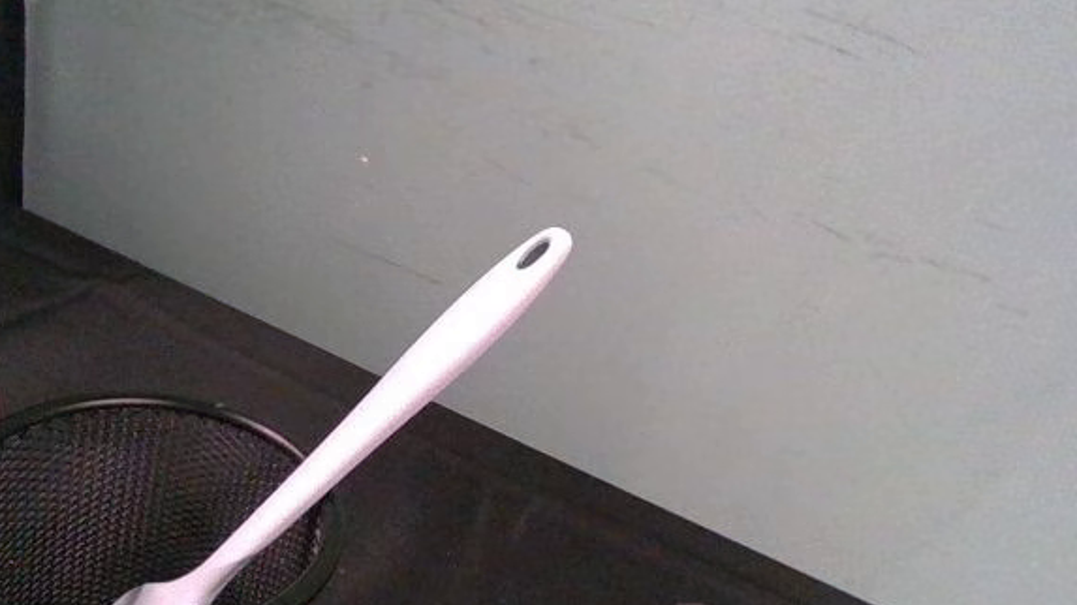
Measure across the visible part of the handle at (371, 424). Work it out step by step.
True size ~ 13.0 cm
Edge pixels: (210, 585), (565, 231)
Size in pixels = sqrt((565 - 210)**2 + (585 - 231)**2) = 501 px
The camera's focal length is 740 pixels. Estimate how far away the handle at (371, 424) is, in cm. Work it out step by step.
Distance = focal length * true size / size in pixels = 740 * 13.0 / 501 = 19.2 cm
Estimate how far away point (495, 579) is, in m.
0.335
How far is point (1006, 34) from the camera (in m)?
0.544
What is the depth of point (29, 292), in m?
0.412
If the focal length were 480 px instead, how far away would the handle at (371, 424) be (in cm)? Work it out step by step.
Distance = focal length * true size / size in pixels = 480 * 13.0 / 501 = 12.5 cm
